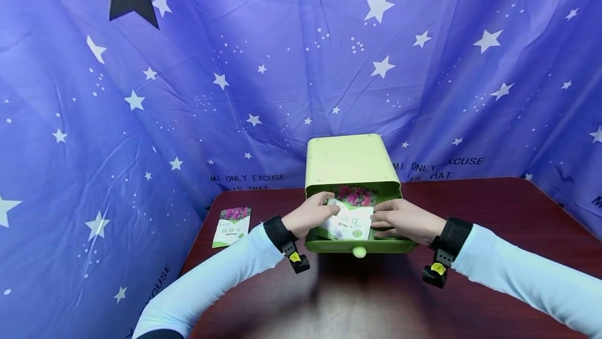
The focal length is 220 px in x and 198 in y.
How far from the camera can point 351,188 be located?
1.708 ft

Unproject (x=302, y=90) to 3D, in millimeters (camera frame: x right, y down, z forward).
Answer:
(21, -216, 550)

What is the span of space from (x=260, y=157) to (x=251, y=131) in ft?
0.34

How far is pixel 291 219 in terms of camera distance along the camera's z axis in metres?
0.35

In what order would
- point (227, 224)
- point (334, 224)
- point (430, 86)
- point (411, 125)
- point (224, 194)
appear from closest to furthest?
point (334, 224), point (430, 86), point (411, 125), point (227, 224), point (224, 194)

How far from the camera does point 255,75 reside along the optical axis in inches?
20.26

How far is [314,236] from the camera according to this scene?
0.46 m

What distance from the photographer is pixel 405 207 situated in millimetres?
362

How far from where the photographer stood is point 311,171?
20.11 inches

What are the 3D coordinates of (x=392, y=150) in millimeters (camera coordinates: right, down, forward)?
(307, -64, 687)

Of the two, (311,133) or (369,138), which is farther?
(311,133)

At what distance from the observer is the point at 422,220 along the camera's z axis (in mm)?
322

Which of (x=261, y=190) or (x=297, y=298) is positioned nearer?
(x=297, y=298)

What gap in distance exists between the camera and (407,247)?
1.298ft

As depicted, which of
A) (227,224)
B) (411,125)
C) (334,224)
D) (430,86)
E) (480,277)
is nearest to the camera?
(480,277)

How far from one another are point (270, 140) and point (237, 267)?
0.42 m

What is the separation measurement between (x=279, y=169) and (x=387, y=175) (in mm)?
367

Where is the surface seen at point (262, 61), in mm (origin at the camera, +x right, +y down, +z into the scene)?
(-70, -269, 498)

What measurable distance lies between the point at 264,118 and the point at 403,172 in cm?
48.2

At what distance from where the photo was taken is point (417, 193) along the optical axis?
2.567ft

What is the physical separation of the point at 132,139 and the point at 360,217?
0.50 metres

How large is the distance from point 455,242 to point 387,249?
136 mm

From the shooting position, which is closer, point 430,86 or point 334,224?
point 334,224
